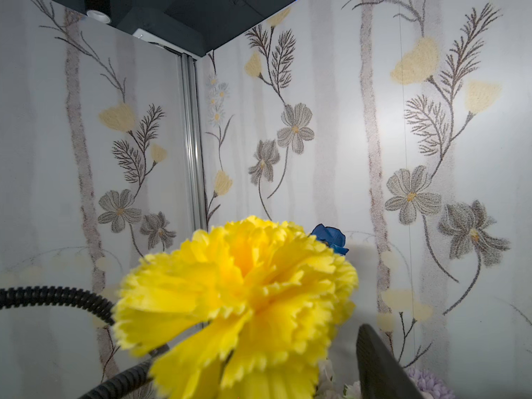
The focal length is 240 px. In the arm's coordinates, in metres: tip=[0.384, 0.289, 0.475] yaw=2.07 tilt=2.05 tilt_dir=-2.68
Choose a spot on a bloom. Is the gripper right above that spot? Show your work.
Bloom: pixel (240, 312)
Where the gripper would land: (291, 342)
Offset right in the image ≈ -0.014 m
Offset up in the image ≈ -0.023 m (as if seen from straight overhead; perspective puts the point's pixel above the landing spot)
Image right, in the arm's axes = (cos(yaw), sin(yaw)) = (cos(2.07), sin(2.07)) = (-0.479, 0.878)
Image up, in the arm's axes = (-sin(yaw), cos(yaw)) = (-0.878, -0.479)
Move = offset right × image right + offset up × image up = -0.014 × (-0.479, 0.878) + (-0.023) × (-0.878, -0.479) = (0.027, -0.001) m
New position = tip + move = (0.384, 0.289) + (0.027, -0.001) = (0.411, 0.288) m
Distance to move = √(0.027² + (-0.001)²) = 0.027 m
Lined up (within 0.02 m)? 0.027 ≥ 0.02, so no
